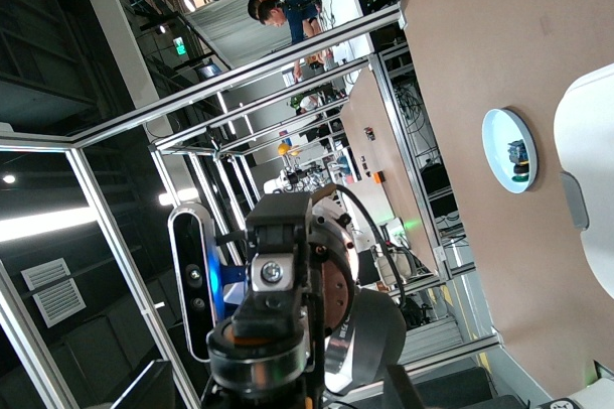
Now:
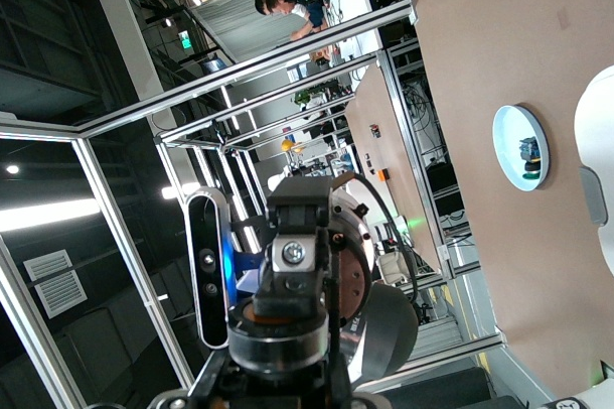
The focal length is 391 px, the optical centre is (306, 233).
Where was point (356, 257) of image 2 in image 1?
[339, 268]
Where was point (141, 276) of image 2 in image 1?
[137, 284]
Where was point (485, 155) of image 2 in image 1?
[476, 158]
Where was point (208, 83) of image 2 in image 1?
[204, 89]
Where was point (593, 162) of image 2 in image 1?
[572, 168]
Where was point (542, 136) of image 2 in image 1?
[529, 139]
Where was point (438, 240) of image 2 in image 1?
[434, 241]
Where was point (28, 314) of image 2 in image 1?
[23, 326]
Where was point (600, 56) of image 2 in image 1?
[581, 61]
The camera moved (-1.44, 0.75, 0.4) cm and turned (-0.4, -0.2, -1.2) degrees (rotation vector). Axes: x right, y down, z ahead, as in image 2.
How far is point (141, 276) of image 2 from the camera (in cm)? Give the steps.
Match in image 1: (137, 284)
Lens distortion: small
Corrected for the turn = (137, 284) rotated by (0.4, 0.2, 1.2) degrees = (138, 278)
Shift in x = 138 - 141 = -3 px, too small to triangulate
Depth by eye ≈ 139.0 cm
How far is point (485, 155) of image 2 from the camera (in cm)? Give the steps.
Match in image 1: (476, 158)
Lens distortion: small
Corrected for the turn = (476, 158) rotated by (0.4, 0.2, 1.2) degrees = (479, 159)
Shift in x = 479 - 485 = -6 px, too small to triangulate
Depth by eye ≈ 102.7 cm
